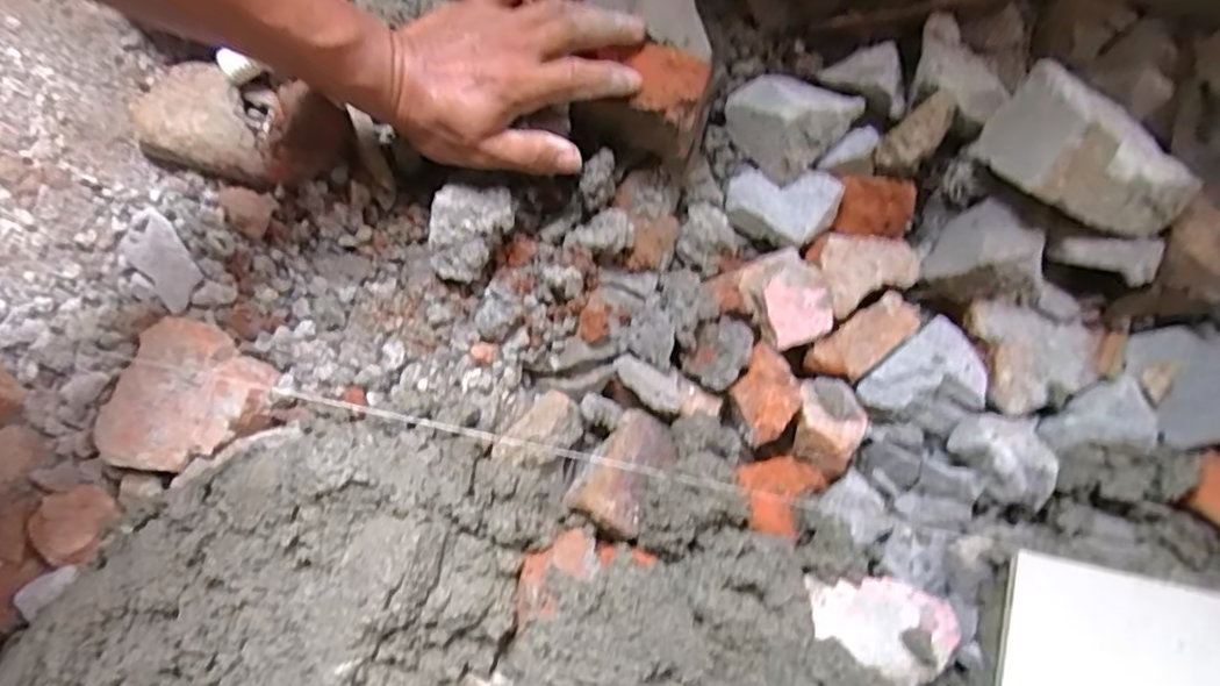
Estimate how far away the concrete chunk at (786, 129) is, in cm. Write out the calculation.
Endpoints: (858, 96), (773, 181)
Real size ≈ 8.0 cm
Size in pixels = √((858 − 773)² + (181 − 96)²) = 120 px
Focal length ≈ 700 px
Depth = focal length × real size / size in pixels = 700 × 8.0 / 120 = 46.7 cm
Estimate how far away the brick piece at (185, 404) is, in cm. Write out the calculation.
Endpoints: (218, 327), (141, 471)
Real size ≈ 9.9 cm
Size in pixels = √((218 − 141)² + (471 − 327)²) = 163 px
Depth = focal length × real size / size in pixels = 700 × 9.9 / 163 = 42.5 cm
